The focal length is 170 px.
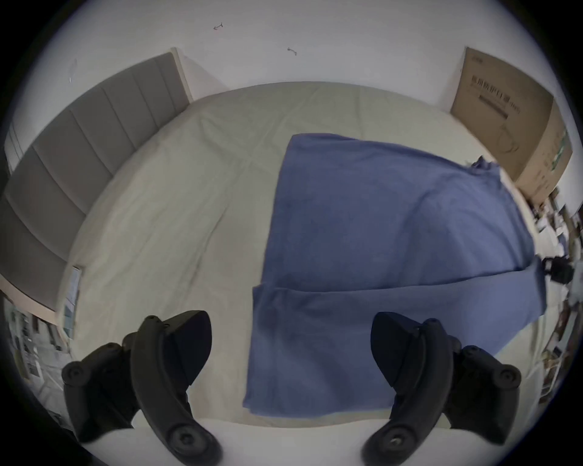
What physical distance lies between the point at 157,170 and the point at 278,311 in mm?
392

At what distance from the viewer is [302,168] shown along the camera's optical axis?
244 millimetres

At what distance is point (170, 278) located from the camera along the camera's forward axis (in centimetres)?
16.8

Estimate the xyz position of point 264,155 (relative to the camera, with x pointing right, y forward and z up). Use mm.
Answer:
(-47, 269, 132)

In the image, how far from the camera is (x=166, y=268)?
0.175 metres

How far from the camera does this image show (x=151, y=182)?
0.274m

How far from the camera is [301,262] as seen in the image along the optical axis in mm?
170

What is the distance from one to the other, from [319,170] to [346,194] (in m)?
0.056

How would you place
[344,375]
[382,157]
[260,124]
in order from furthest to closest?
[260,124] > [382,157] > [344,375]

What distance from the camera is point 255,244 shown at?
0.185m

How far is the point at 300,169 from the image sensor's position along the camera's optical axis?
243 millimetres

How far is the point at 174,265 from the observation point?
17.6 centimetres

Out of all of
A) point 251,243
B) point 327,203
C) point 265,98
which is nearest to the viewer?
point 251,243

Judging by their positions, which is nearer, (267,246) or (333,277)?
(333,277)

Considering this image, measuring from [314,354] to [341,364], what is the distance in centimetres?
2.6

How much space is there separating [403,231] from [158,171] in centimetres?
46.1

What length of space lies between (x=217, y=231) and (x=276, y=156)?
15.7 centimetres

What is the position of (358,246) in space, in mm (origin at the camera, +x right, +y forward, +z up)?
(72, 176, -13)

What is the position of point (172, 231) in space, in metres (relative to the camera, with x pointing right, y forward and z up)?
(-0.167, 0.204, 0.004)

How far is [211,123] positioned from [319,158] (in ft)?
1.163

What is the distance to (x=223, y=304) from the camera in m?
0.153

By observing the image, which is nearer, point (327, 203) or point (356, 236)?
point (356, 236)

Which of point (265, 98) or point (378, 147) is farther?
point (265, 98)
